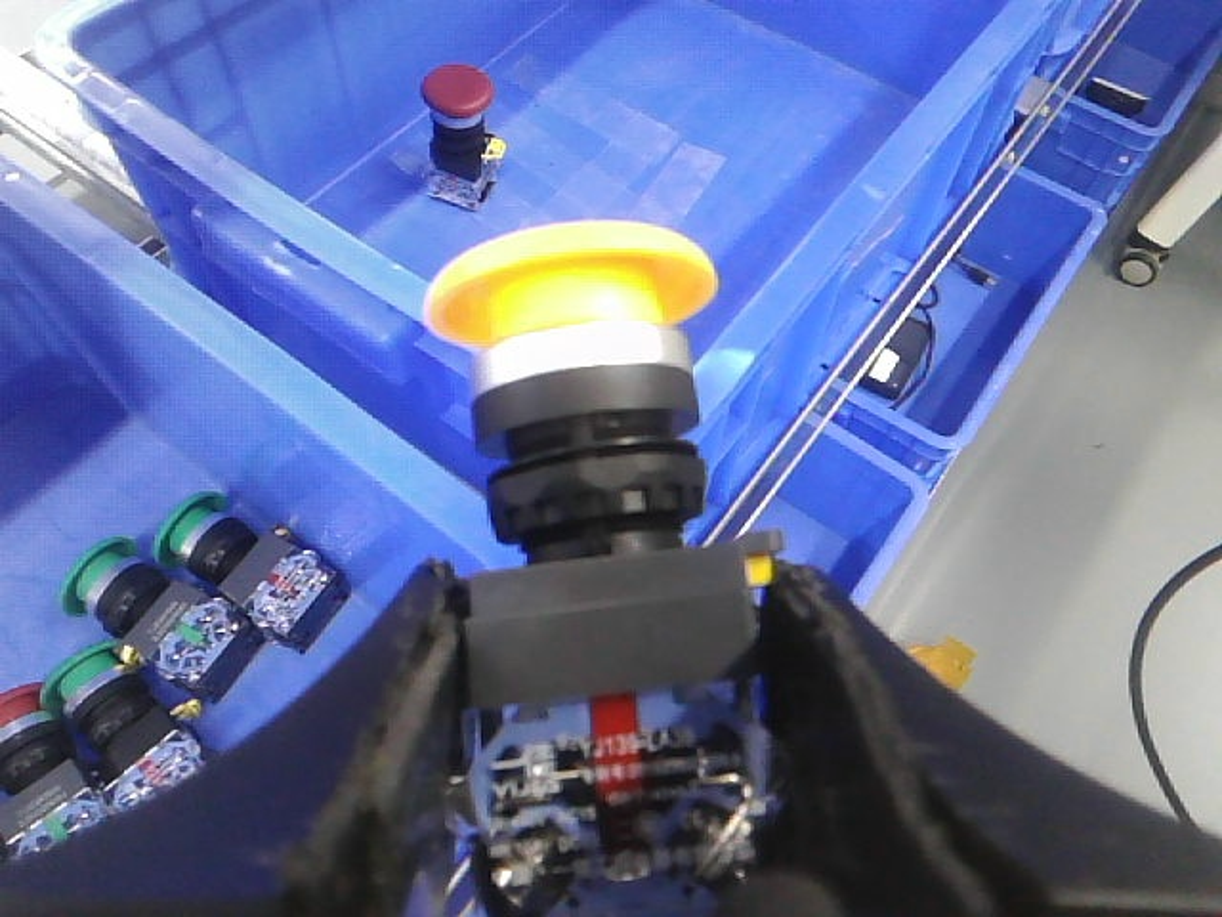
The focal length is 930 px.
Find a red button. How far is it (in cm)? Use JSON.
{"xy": [455, 90], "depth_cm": 54.0}
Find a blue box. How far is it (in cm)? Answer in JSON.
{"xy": [808, 134], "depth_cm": 61.3}
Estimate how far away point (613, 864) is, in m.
0.100
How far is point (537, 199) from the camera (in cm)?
56.6
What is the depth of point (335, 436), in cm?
28.8
